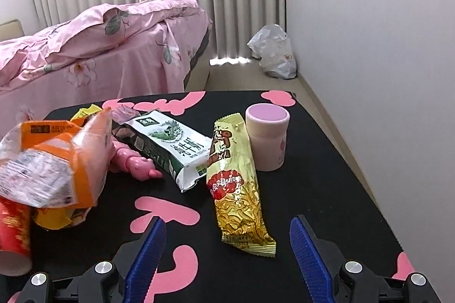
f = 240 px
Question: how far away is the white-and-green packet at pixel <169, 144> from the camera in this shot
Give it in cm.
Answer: 26.9 centimetres.

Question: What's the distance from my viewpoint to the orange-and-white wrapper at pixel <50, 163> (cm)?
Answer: 18.3 centimetres.

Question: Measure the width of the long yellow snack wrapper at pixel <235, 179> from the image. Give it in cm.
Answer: 4.4 centimetres.

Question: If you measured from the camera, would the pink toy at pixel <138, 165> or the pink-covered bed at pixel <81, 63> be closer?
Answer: The pink toy.

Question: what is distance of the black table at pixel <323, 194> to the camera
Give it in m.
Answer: 0.248 metres.

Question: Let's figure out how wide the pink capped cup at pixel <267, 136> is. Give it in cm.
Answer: 4.2 centimetres.

